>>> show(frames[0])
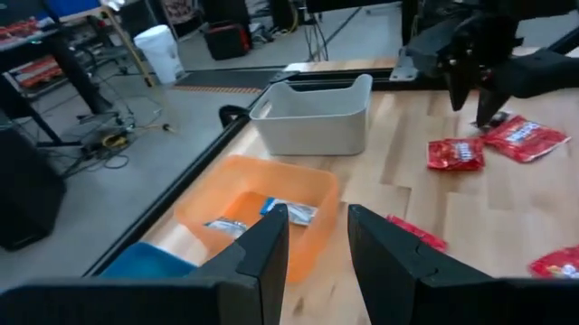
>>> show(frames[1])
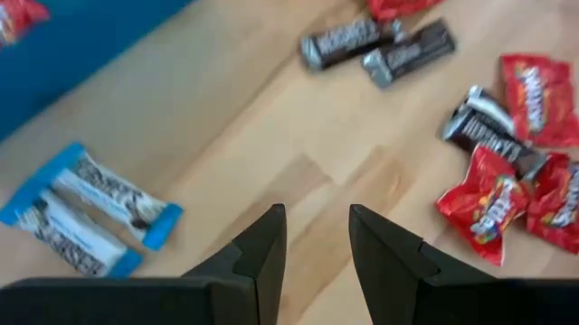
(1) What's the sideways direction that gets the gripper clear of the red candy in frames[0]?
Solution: Left.
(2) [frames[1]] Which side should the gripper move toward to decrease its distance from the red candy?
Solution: Right.
